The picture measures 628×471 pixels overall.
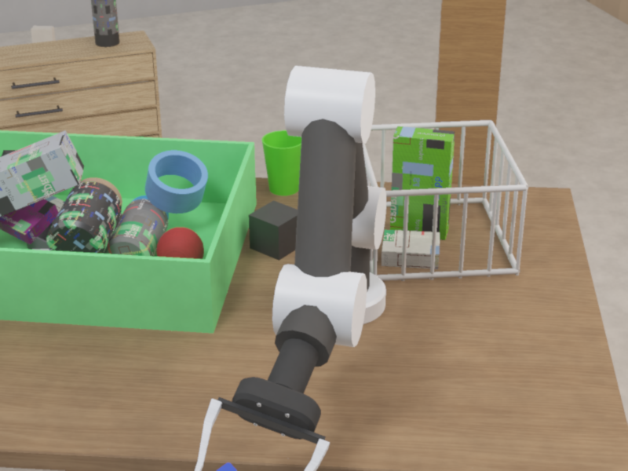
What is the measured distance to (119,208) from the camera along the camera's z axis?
181.9cm

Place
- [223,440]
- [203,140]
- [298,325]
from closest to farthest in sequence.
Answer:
1. [298,325]
2. [223,440]
3. [203,140]

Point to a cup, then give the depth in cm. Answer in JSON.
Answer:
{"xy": [282, 162], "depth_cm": 202.3}

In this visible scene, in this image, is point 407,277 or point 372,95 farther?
point 407,277

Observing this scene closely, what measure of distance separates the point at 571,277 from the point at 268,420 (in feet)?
2.299

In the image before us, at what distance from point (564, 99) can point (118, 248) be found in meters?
2.976

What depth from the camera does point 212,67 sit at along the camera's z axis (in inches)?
185.78

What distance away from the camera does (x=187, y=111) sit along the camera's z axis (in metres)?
4.340

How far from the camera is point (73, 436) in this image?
1.490 m

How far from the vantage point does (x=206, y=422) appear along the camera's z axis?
4.258 ft

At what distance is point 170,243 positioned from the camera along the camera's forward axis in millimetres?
1786

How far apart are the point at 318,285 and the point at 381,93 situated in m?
3.166

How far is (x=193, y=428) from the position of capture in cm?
150.4

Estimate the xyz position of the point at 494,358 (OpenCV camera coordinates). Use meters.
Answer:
(0.254, 0.173, 1.636)

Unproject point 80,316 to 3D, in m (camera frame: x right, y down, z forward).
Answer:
(-0.343, 0.119, 1.704)

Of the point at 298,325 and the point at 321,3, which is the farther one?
the point at 321,3

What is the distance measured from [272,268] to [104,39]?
6.382 feet

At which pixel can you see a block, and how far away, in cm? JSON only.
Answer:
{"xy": [273, 230], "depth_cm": 185.0}

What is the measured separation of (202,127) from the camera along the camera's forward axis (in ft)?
13.814
